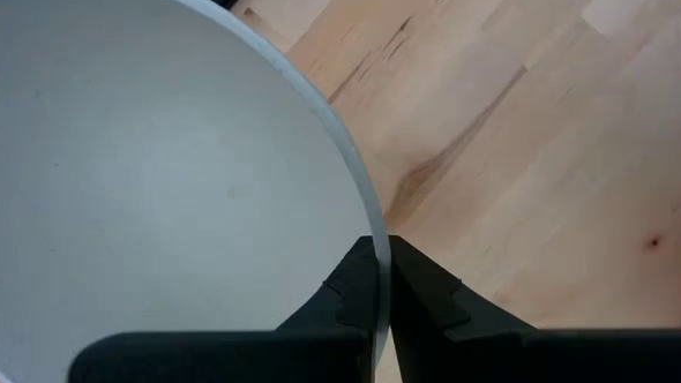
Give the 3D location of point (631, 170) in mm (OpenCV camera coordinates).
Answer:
(190, -14, 237)

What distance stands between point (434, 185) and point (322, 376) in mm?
232

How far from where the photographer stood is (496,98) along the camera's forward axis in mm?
246

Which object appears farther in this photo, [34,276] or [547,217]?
[547,217]

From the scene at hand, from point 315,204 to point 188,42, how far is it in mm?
59

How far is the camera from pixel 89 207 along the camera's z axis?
139 mm

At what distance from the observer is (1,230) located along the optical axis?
134 mm

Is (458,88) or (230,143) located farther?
(458,88)

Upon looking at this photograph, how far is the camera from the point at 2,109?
0.120m

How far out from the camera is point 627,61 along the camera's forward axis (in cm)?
23.3

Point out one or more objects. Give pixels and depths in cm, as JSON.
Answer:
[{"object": "white bowl", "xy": [150, 197], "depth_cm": 13.9}]

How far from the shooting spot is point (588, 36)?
0.236 meters

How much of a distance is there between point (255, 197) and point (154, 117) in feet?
0.138

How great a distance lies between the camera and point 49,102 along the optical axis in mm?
121

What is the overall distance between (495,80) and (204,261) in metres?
0.211

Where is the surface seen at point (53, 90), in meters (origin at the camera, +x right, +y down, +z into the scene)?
(-0.091, -0.032, 0.119)

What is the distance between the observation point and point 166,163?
0.434 feet

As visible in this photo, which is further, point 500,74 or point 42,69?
point 500,74
